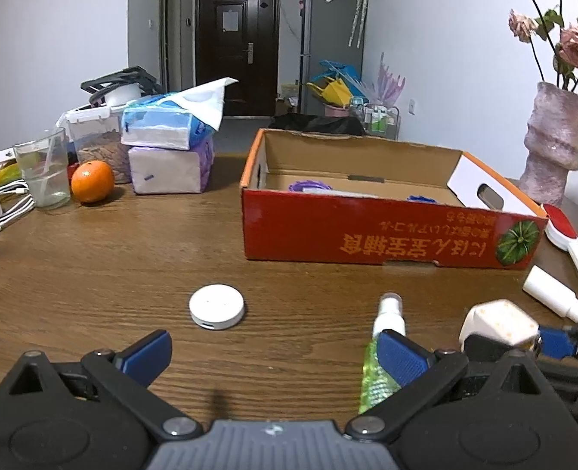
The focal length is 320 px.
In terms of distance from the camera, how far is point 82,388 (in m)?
0.077

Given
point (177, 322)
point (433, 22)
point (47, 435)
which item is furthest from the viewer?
point (433, 22)

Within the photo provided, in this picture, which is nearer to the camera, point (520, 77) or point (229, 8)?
point (520, 77)

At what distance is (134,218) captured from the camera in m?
0.359

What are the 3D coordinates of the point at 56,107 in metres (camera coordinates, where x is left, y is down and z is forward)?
(2.024, -1.164, 2.127)

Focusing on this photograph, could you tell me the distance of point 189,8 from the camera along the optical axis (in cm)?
347.9

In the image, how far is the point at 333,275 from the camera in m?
0.285

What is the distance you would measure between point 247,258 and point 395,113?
6.391ft

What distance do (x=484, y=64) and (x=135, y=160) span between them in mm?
1316

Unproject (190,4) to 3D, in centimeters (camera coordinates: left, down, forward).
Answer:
(131.4, -323.7, 350.2)

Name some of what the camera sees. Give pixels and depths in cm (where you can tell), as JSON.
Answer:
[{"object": "white round disc", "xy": [217, 306], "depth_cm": 23.1}, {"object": "glass", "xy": [42, 167]}]

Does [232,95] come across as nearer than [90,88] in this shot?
No

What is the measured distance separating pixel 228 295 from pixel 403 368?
15.9 cm

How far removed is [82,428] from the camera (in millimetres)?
47

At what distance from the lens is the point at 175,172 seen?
40.1 cm

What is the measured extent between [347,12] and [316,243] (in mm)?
2994

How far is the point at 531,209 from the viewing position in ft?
0.980

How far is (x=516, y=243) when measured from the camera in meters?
0.284
